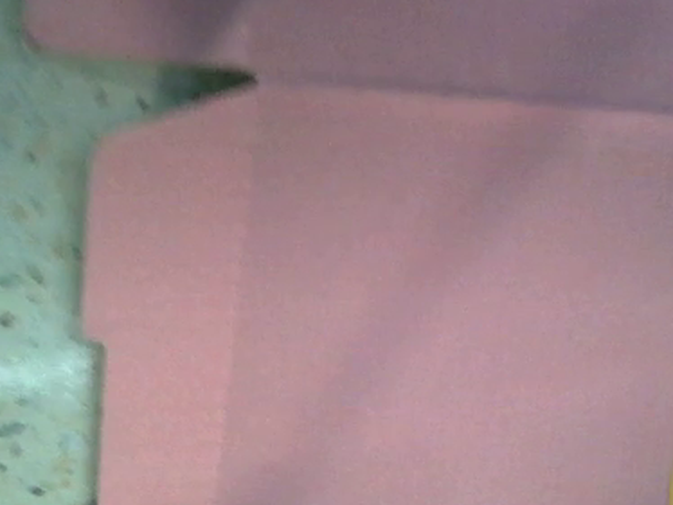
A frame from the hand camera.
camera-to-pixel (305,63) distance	0.13 m
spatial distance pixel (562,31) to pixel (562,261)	0.06 m
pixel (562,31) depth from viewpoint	0.16 m
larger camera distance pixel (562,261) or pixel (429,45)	pixel (562,261)
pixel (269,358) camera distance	0.14 m
